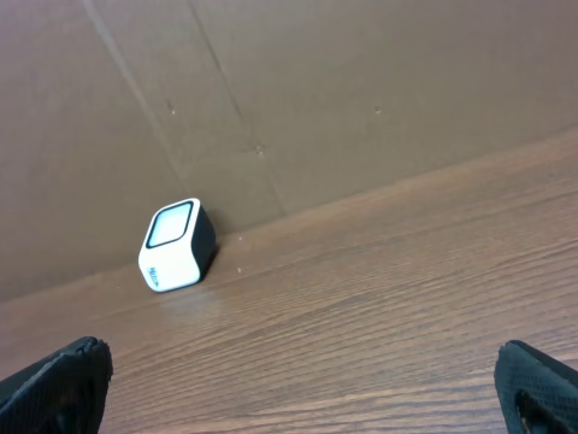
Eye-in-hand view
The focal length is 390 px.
In the comparison between pixel (90, 104) and pixel (261, 364), the closer to the camera is pixel (261, 364).
In the comparison between pixel (540, 300) and pixel (506, 403), the closer to the camera is pixel (506, 403).
In the comparison between pixel (58, 211) and pixel (570, 287), the closer to the camera is pixel (570, 287).
Pixel (554, 66) is at a depth of 49.8 centimetres.
Measured in 3D, the distance from pixel (261, 364) to pixel (570, 287) is 27.8 centimetres.
